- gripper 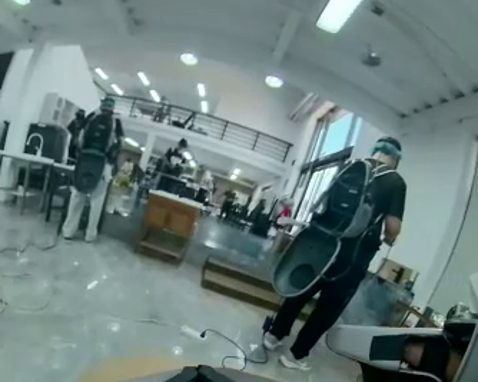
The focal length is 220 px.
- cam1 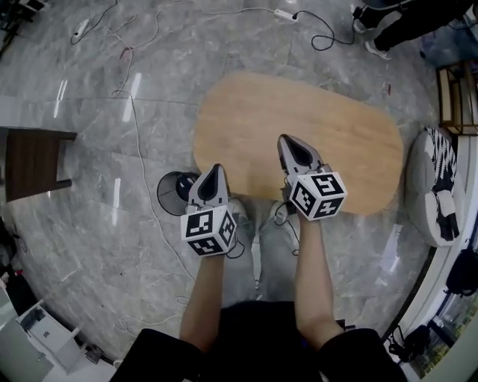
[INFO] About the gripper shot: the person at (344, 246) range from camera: 1.21 meters
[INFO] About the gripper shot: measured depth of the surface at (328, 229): 1.28 meters
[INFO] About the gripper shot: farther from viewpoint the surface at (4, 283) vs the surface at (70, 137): the surface at (70, 137)
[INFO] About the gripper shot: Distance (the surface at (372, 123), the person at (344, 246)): 2.42 meters
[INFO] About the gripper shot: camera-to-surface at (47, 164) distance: 2.42 meters
